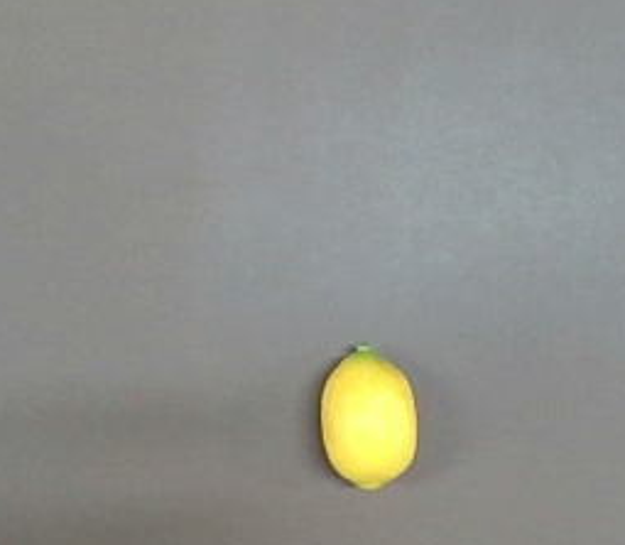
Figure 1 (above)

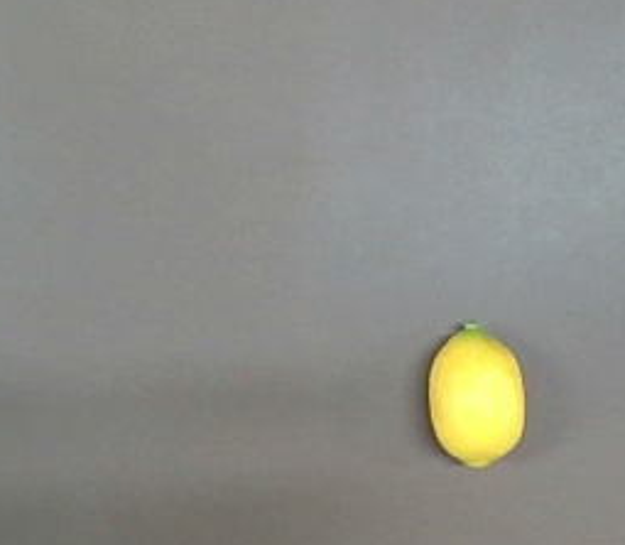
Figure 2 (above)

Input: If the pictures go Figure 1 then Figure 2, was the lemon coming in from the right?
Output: no
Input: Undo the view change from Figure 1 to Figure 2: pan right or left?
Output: right
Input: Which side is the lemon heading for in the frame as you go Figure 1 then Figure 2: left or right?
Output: right
